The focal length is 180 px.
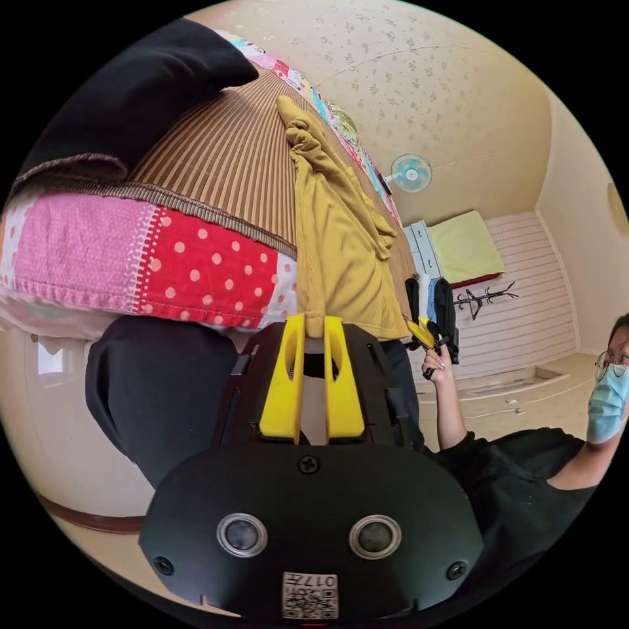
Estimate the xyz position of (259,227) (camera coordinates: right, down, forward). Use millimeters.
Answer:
(-64, -107, 189)

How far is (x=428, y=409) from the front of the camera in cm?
182.2

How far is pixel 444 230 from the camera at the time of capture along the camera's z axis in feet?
8.374

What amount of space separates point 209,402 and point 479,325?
3796mm

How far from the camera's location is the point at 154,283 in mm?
119

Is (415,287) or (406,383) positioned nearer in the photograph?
(406,383)

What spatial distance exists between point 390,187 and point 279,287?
2.375 m

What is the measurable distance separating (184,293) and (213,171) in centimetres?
14.7

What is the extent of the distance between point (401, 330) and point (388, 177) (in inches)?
82.39

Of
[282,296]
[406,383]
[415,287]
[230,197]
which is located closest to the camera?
[230,197]

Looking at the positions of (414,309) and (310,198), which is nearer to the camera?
(310,198)

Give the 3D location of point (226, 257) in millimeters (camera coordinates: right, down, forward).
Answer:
(-89, -64, 164)

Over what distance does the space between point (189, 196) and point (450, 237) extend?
363.9 centimetres

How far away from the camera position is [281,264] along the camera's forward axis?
0.221 m

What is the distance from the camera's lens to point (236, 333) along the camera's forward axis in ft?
0.741

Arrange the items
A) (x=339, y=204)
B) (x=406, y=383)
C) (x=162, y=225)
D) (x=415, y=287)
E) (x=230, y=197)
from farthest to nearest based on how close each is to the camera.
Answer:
(x=415, y=287), (x=406, y=383), (x=339, y=204), (x=230, y=197), (x=162, y=225)

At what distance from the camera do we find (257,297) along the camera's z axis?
8.04 inches

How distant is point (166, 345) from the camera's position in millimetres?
142

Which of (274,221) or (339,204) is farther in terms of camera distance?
(339,204)

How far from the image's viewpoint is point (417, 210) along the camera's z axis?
2445 mm

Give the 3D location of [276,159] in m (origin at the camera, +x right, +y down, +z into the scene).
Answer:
(-0.070, -0.287, 0.248)

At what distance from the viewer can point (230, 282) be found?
17.3 centimetres
